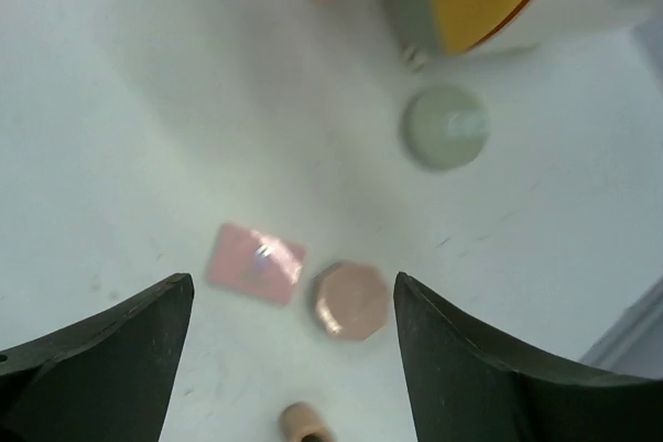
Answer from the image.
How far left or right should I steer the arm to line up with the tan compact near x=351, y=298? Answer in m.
0.040 metres to the right
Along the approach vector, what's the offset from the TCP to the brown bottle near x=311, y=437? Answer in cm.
0.8 centimetres
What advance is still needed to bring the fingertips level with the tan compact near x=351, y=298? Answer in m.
0.107 metres
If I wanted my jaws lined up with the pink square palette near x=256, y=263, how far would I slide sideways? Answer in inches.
1.6 inches to the left
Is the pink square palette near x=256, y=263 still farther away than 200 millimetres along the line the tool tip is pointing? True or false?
false
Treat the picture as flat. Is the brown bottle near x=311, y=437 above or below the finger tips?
below
